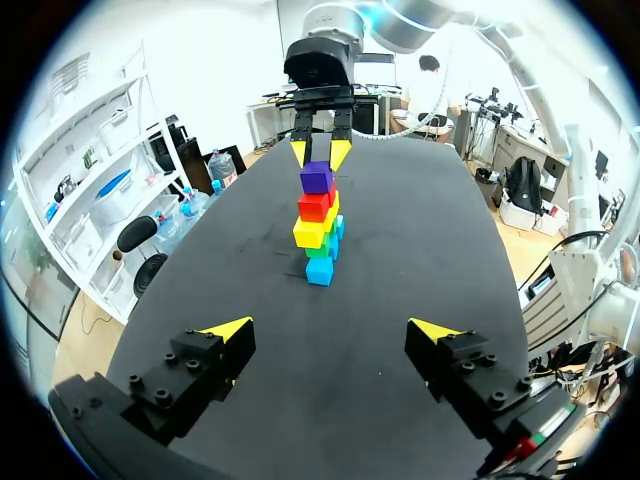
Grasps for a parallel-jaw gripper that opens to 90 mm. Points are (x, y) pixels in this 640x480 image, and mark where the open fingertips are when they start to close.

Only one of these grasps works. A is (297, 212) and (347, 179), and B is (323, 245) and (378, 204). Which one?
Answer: A

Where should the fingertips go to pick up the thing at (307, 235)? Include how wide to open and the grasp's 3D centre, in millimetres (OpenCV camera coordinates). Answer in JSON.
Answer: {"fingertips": [[292, 194], [339, 192]], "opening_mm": 58, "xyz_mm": [-17, -62, 250]}

